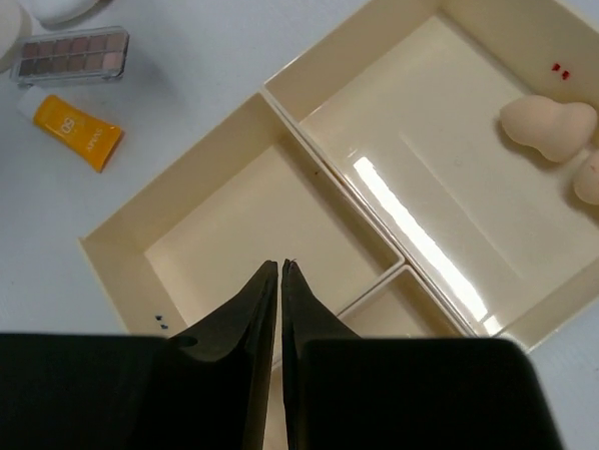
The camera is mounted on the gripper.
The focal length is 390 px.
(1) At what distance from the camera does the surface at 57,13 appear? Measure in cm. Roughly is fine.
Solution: 40 cm
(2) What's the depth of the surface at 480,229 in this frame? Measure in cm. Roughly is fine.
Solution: 28 cm
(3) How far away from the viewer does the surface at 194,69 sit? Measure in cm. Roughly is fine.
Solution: 36 cm
